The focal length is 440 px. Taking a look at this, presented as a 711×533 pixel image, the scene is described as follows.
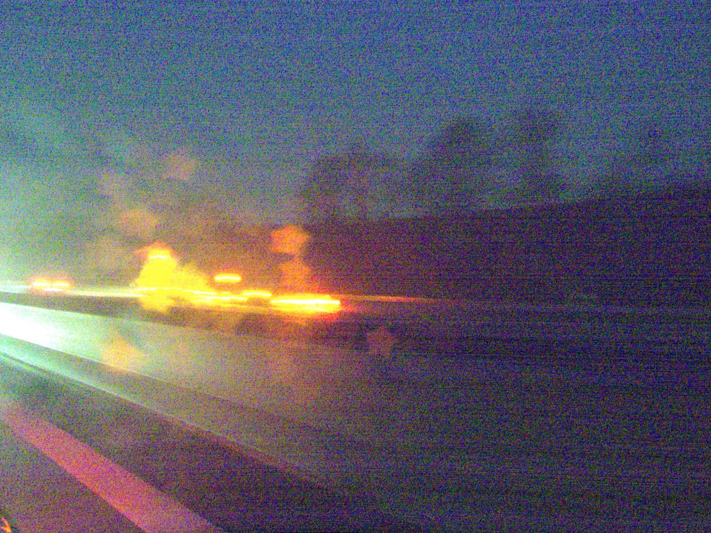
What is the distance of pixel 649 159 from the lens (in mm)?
28251

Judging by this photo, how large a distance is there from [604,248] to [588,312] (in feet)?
24.4

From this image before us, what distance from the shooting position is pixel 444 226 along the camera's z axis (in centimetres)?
3554

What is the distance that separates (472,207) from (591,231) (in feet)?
29.8

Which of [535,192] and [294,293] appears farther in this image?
[535,192]

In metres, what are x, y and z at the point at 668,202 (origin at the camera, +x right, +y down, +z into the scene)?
(19.79, -3.94, 29.83)

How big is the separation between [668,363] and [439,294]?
2807 cm

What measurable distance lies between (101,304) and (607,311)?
21.8m

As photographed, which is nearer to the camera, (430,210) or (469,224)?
(469,224)

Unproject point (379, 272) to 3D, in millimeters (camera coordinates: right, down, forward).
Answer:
(2005, 538, 37998)

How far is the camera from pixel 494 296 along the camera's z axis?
29443 mm

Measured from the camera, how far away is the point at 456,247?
35575 mm

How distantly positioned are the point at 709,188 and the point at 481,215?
45.5 ft

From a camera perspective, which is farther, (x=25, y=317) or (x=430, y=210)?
(x=430, y=210)

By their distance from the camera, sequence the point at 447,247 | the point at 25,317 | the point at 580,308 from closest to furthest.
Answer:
the point at 25,317 < the point at 580,308 < the point at 447,247

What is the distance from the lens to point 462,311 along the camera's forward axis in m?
27.7

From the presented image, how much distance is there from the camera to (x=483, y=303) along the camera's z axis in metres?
25.9

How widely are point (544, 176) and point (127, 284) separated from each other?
53.8 metres

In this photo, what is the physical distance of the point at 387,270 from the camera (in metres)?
38.0

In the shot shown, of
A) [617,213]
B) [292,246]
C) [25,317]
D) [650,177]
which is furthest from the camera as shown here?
[292,246]

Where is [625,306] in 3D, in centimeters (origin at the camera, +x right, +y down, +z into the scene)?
(1439, 207, 2500)

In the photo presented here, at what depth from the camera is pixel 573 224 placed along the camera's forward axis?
3297cm

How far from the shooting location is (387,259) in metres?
38.0
